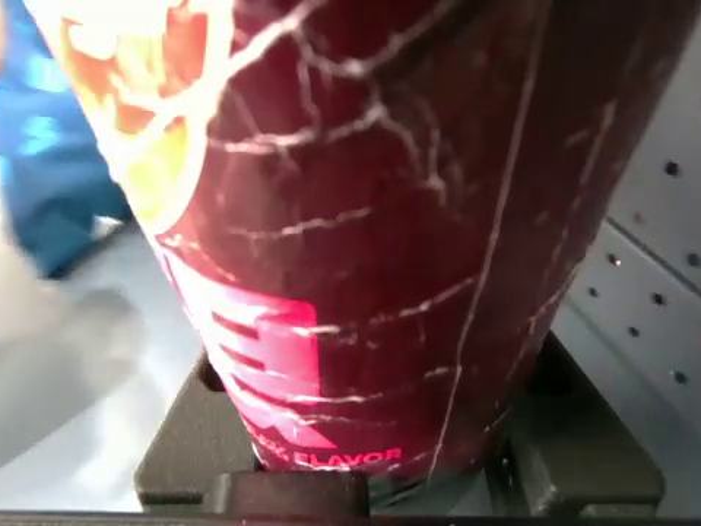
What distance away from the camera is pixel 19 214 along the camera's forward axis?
0.828ft

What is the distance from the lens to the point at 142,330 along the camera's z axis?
259 mm

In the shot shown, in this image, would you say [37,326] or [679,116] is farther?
[37,326]

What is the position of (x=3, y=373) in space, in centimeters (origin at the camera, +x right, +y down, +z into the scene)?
(-18.3, 5.8, 24.9)

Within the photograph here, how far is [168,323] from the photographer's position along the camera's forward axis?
0.258 metres

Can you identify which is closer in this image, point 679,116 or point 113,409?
point 679,116

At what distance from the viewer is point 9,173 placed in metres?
0.247

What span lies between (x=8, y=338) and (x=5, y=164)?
0.313ft

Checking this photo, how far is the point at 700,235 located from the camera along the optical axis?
0.609 feet

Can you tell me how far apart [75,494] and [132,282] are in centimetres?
11.2

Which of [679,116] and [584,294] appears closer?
[679,116]

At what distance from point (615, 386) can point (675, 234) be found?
0.083 meters

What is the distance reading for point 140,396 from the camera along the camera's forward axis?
23.8cm

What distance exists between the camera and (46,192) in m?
0.250

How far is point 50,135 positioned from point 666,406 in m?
0.333

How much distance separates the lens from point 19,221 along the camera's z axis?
254 mm

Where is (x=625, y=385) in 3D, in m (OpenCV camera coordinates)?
(0.135, 0.060, 0.237)

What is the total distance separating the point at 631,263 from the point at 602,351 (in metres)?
0.053

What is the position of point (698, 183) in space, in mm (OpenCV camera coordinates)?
(127, -29, 178)

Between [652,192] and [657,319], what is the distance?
61 millimetres

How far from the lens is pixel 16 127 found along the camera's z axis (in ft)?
0.792
